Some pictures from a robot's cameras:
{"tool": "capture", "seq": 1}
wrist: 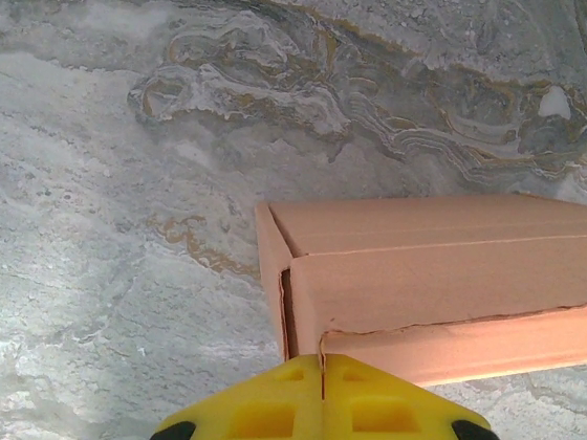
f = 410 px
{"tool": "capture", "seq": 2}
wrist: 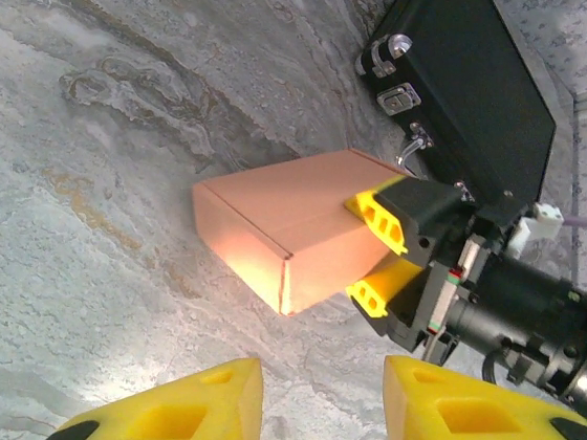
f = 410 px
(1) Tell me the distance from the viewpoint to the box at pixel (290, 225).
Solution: 24.0 centimeters
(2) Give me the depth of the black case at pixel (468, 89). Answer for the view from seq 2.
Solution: 42.1 centimeters
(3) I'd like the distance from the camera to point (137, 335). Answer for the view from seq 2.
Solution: 26.8 centimeters
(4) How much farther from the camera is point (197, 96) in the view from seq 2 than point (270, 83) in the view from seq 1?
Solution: 10.9 centimeters
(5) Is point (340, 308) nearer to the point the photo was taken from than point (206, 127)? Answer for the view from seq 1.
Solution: yes
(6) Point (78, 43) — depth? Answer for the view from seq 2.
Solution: 26.4 centimeters
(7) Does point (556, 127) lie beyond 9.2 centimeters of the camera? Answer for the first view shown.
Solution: yes
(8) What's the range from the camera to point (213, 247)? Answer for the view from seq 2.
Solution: 28.2 centimeters
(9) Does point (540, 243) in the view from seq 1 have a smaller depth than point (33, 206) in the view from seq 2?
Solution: yes
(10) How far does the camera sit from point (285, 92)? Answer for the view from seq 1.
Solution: 20.2 centimeters
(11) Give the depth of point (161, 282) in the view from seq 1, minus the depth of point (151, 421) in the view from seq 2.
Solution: 13.7 centimeters
